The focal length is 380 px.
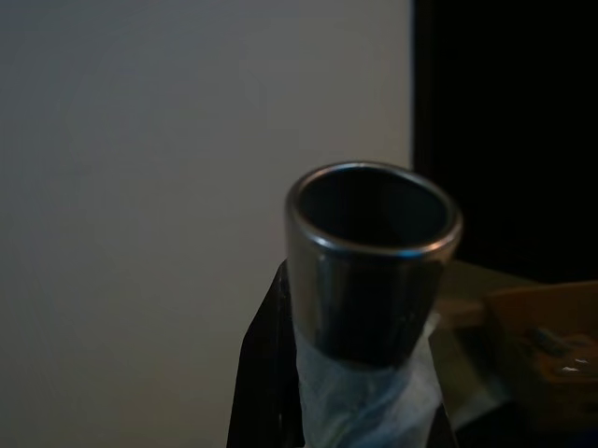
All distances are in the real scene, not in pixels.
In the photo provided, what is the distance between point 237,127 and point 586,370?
97.4 centimetres

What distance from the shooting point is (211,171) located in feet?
1.345

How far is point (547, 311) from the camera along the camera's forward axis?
0.928 m

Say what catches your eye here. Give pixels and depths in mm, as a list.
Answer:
- handle [373,262]: 58 mm

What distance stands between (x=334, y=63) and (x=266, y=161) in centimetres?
13.4

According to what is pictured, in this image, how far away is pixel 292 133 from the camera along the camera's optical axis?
0.431 m

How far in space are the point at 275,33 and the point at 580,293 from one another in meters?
0.971

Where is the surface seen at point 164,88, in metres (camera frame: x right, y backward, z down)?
(-0.129, -0.361, -0.135)

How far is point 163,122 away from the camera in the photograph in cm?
37.3

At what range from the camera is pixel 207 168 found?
0.408m

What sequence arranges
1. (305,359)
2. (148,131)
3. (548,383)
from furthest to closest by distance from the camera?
(548,383)
(148,131)
(305,359)

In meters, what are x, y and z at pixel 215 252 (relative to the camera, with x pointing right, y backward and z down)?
(-0.097, -0.443, 0.031)

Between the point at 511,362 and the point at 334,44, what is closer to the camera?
the point at 334,44

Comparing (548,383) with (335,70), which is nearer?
(335,70)

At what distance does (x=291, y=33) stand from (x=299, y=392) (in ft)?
1.301

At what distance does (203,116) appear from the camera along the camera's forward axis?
386mm

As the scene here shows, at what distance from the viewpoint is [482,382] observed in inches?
35.18

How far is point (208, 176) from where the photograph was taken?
411mm
